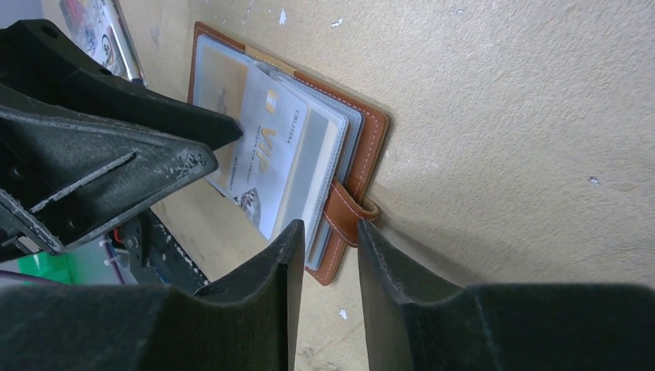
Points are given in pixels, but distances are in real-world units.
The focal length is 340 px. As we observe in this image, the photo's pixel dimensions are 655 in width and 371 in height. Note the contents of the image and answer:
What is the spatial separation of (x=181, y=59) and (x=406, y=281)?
24.1 centimetres

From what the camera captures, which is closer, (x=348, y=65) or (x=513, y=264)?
(x=513, y=264)

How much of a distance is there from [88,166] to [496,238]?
0.174 m

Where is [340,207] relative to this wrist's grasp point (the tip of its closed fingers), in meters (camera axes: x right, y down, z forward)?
(0.005, -0.008, 0.009)

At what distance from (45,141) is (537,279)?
0.668 feet

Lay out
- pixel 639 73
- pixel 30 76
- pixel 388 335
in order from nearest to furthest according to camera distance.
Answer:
pixel 388 335 < pixel 639 73 < pixel 30 76

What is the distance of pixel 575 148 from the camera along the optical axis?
10.4cm

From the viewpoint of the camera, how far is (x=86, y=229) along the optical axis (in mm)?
158

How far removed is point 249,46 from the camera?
0.629 ft

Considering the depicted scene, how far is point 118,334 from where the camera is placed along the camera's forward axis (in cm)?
3.1

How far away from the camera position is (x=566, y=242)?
0.111m

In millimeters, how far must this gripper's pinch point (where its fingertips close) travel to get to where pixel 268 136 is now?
61

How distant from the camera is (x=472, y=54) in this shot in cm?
11.7

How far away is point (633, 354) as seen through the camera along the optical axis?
0.030m

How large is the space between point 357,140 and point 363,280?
0.063 meters

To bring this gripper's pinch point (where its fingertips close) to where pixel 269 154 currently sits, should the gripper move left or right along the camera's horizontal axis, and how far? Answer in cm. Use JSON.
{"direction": "left", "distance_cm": 3.3}

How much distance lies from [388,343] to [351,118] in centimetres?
10.2

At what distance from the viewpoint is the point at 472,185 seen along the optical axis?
12.7 centimetres

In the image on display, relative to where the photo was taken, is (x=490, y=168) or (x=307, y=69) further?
(x=307, y=69)

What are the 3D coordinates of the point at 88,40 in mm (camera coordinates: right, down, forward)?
(-239, -146, 322)

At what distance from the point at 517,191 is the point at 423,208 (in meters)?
0.038

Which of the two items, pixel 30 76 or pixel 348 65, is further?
pixel 30 76

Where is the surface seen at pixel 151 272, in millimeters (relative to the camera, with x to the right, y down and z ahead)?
(-208, 92, 379)

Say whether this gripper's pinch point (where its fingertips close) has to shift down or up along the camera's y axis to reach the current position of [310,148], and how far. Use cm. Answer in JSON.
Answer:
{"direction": "up", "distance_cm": 3.5}

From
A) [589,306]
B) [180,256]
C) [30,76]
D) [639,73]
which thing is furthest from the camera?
[180,256]

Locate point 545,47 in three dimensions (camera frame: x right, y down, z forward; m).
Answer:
(0.066, -0.044, 0.103)

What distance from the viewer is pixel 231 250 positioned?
26.3 centimetres
